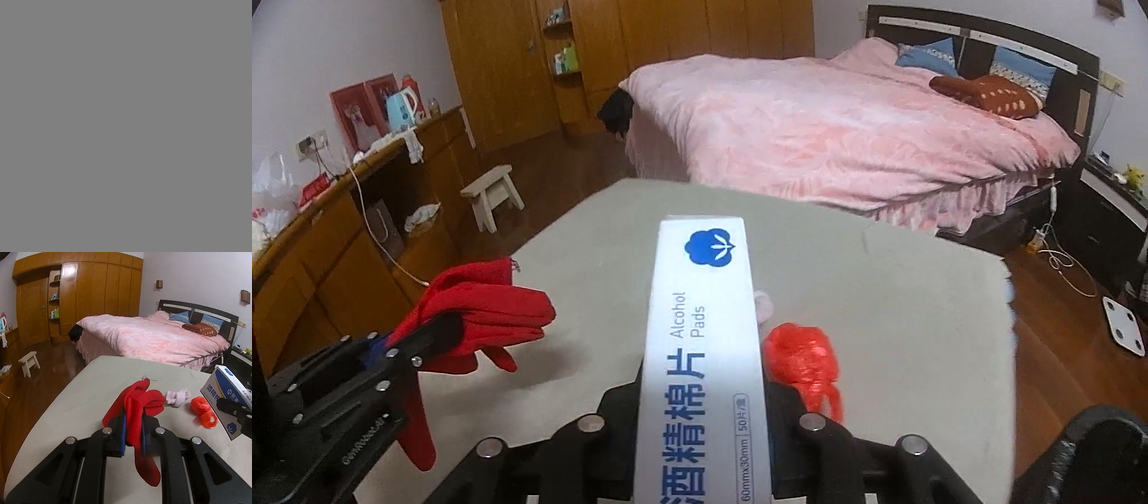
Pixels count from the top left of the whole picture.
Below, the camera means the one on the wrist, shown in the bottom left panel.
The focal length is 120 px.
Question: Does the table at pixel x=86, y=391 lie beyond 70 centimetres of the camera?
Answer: No

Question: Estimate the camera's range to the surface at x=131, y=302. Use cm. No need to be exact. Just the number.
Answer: 307

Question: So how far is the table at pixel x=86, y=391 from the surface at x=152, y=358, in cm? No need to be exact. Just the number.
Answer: 39

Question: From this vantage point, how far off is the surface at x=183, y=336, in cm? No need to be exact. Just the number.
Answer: 96

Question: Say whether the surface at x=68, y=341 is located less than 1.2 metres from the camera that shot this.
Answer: No

